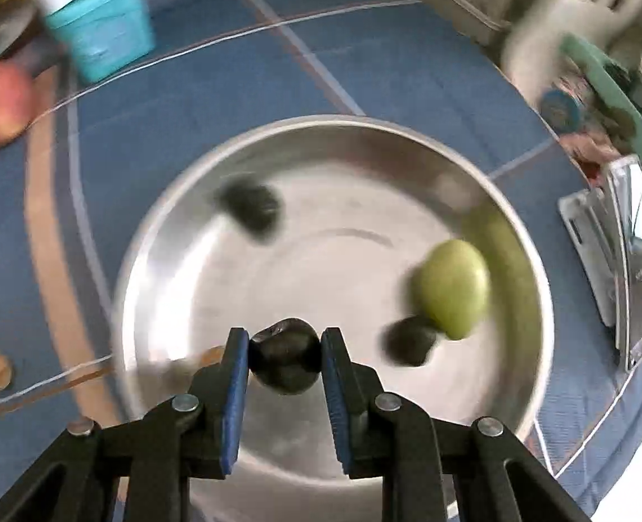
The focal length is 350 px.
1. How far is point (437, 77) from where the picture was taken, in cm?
26.4 cm
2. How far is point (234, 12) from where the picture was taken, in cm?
27.1 cm
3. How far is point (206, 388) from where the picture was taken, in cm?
8.5 cm
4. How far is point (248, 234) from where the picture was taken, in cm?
19.8 cm
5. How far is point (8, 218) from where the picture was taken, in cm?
17.7 cm
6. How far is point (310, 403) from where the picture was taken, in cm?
17.5 cm
